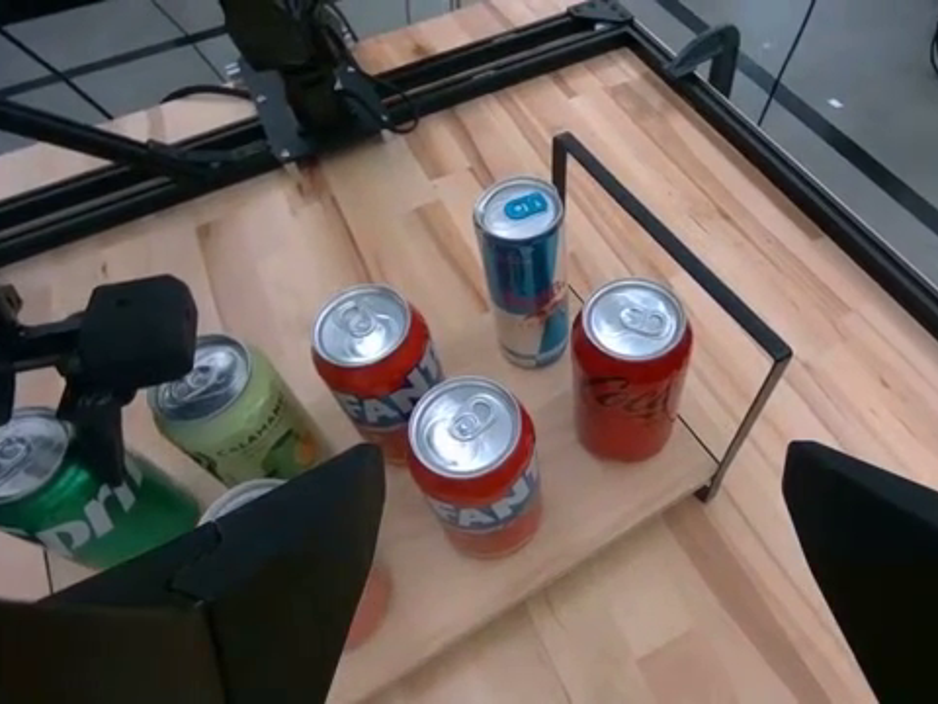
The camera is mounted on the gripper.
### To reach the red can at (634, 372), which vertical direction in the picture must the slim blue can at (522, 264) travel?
Down

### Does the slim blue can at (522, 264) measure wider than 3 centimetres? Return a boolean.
True

